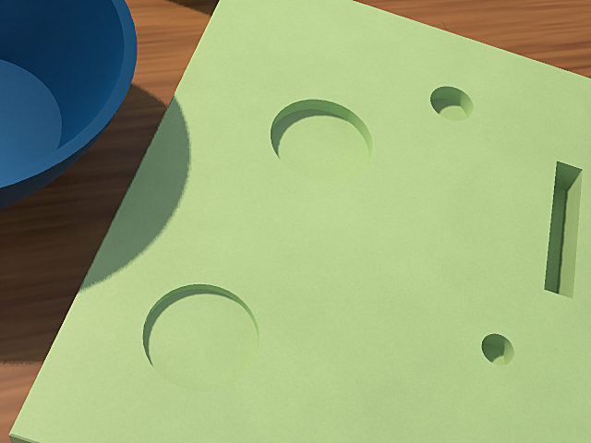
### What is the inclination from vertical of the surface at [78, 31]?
around 28 degrees

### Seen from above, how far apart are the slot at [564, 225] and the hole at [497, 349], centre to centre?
around 6 cm

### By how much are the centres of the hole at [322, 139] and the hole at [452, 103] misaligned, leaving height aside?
around 5 cm

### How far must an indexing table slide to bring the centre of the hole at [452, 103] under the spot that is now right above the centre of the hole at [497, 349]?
around 10 cm

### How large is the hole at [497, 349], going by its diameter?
around 1 cm

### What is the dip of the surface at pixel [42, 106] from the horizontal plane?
around 0 degrees

